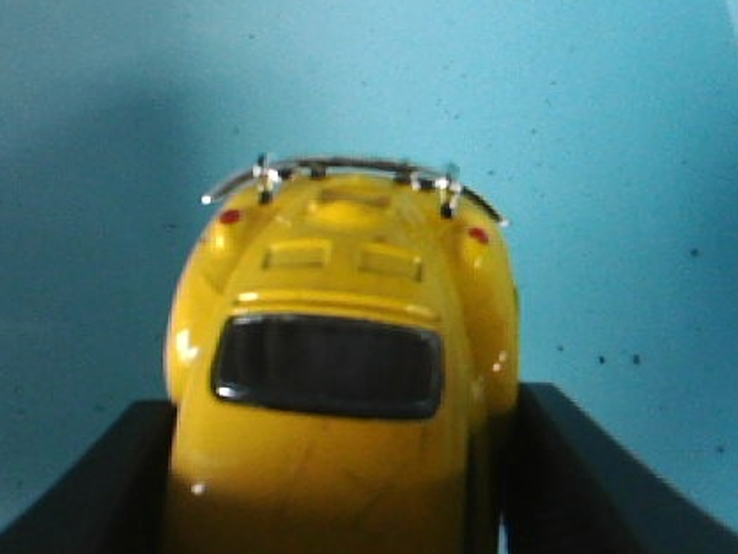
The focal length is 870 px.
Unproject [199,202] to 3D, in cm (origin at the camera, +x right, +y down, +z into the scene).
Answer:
(-3.8, -1.7, 19.3)

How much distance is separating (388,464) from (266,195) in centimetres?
4.0

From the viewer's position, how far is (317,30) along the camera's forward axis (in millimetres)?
196

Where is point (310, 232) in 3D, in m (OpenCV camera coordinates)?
(-0.007, -0.005, 0.101)

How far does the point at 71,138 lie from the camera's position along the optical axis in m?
0.197

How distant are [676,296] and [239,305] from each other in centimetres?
11.9

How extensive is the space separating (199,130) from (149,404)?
0.334 feet

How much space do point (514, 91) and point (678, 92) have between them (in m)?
0.035

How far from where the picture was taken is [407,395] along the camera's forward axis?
0.294 ft

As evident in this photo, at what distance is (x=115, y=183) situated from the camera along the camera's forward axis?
195mm

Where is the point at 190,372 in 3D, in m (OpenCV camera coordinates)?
(-0.020, 0.011, 0.098)

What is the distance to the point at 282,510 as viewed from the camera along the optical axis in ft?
0.287

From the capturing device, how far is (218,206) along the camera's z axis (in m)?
0.192

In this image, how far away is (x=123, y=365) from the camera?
0.190m

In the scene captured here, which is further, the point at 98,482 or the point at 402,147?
the point at 402,147

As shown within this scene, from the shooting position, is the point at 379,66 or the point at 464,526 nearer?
the point at 464,526

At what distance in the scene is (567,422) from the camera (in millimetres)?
101

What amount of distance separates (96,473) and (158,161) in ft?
0.380

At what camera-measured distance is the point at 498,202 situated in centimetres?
18.9
